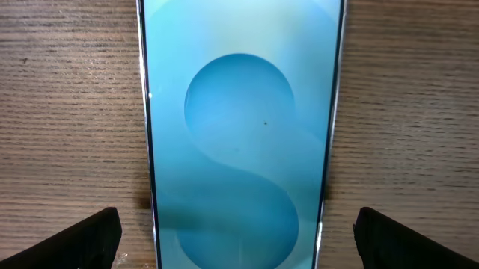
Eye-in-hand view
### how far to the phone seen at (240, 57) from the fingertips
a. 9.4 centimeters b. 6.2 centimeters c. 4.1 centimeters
b

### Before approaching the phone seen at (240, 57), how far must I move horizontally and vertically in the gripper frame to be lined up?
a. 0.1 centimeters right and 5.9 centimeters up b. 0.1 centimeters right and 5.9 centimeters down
a

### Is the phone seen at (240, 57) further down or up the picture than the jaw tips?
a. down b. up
b

